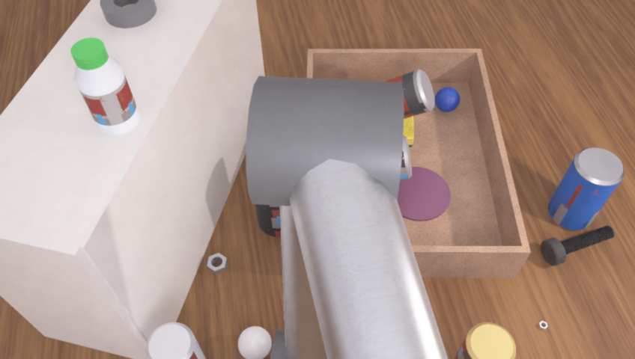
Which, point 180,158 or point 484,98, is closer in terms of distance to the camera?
point 180,158

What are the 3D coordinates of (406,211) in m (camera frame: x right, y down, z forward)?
(0.135, 0.048, 0.858)

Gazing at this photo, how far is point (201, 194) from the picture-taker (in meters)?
0.770

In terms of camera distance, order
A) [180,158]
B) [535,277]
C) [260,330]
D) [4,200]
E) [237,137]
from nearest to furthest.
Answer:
[4,200] → [180,158] → [260,330] → [535,277] → [237,137]

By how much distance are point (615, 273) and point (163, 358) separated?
0.623 metres

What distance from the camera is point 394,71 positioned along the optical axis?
3.300 ft

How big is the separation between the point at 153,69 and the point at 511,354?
1.643 ft

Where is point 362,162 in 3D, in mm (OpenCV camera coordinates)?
(30, -12, 385)

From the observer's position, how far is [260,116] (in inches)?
15.31

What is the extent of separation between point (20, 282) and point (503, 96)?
809 mm

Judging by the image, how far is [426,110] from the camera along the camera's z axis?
0.854 metres

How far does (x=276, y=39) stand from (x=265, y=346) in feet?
2.071

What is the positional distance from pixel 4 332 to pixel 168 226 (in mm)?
296

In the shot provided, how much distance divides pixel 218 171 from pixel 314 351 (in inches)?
14.35

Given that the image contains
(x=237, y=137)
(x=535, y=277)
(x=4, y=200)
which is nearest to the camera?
(x=4, y=200)

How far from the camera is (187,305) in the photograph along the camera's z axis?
77.8cm

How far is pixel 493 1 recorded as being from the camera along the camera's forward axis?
1172 mm

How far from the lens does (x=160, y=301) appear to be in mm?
698

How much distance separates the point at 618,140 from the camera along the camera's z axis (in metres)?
0.944

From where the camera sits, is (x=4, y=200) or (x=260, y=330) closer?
(x=4, y=200)

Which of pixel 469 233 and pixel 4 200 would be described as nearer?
pixel 4 200

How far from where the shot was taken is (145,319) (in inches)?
26.12

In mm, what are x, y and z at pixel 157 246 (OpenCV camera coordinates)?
(-187, 78, 658)
